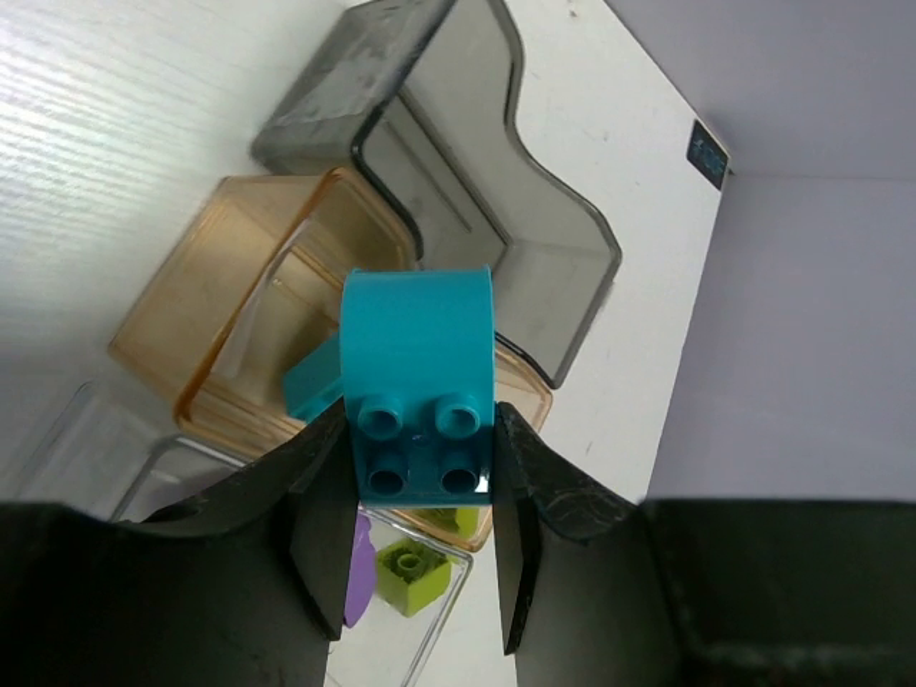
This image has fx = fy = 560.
1. What's the forward offset of the shorter lime green brick at 415,573 from the fingertips along the tool axis? Roughly is fine.
Roughly 1 centimetre.
2. am i left of the shorter lime green brick at 415,573
No.
